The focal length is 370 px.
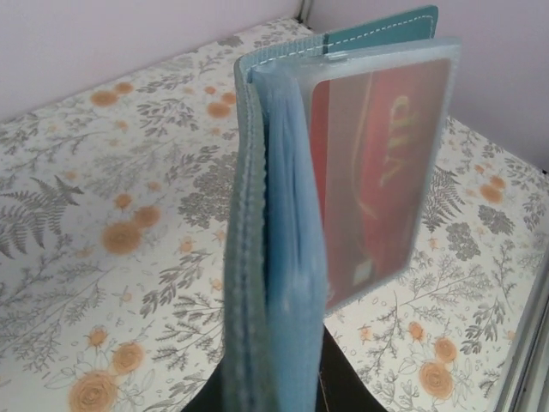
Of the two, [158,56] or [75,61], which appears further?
[158,56]

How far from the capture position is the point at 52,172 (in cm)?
48.7

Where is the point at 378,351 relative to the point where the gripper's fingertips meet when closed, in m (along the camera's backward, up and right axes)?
(-0.329, -0.133, 0.117)

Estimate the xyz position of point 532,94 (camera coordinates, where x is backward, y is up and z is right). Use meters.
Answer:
(-0.704, 0.215, 0.498)

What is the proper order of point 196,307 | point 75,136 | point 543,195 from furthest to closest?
point 543,195 → point 75,136 → point 196,307

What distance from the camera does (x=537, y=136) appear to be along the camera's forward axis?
2.417ft

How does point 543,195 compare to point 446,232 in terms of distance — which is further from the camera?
point 543,195

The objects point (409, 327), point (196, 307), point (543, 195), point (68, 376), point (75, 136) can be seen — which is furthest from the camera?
point (543, 195)

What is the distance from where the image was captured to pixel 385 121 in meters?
0.110

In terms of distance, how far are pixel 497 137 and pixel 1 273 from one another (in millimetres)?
891

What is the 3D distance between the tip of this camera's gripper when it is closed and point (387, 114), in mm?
69

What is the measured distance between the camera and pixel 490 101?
2.480ft

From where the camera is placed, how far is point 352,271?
0.135 metres

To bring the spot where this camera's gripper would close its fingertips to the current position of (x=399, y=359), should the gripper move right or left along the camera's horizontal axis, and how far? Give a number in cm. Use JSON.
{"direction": "right", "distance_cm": 14.1}

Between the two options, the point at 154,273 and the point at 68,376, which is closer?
the point at 68,376

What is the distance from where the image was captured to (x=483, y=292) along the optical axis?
503 mm

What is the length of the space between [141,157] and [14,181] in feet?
0.518

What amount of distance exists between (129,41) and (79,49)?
3.43 inches

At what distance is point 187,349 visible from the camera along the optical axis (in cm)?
38.7

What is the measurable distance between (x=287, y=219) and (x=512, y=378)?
0.502 m

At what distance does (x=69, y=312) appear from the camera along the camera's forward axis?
0.386 meters

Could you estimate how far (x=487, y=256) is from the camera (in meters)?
0.542

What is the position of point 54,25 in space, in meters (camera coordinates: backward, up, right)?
(-0.498, 0.244, -0.297)

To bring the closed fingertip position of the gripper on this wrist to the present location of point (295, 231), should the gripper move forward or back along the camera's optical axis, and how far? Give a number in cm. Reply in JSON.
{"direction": "back", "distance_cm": 2.4}

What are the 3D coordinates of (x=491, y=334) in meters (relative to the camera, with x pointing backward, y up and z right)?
(-0.465, -0.163, 0.276)

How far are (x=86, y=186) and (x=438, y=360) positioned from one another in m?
0.487

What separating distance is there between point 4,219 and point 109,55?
1.002 feet
